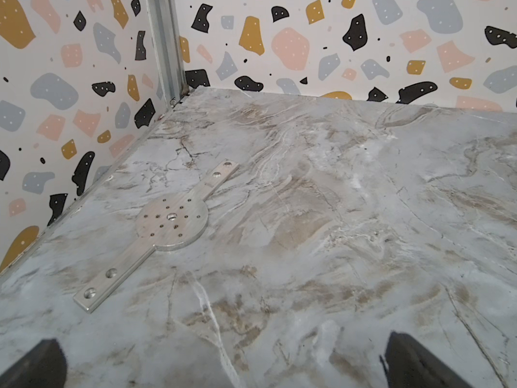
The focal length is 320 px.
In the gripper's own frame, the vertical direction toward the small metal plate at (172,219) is down.
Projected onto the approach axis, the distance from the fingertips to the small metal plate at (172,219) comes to 190 mm.
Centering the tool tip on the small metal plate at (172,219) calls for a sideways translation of 47 mm to the left.
